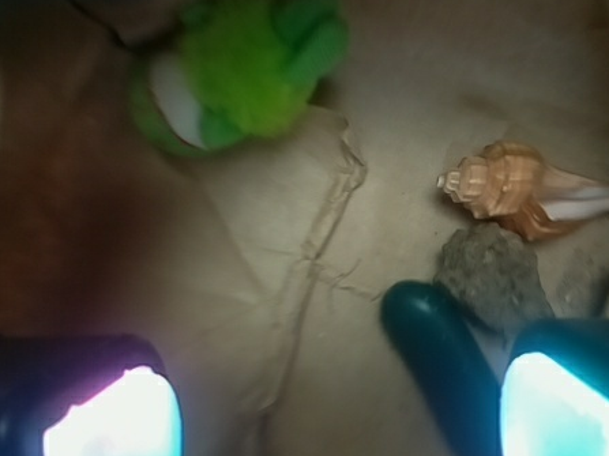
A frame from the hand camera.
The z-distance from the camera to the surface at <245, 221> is 162 mm.
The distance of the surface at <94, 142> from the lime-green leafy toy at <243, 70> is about 71 mm.
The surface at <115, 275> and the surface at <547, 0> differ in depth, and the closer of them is the surface at <547, 0>.
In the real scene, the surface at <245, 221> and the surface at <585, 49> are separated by 126 mm, point to point.
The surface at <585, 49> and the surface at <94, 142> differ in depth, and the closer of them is the surface at <585, 49>.
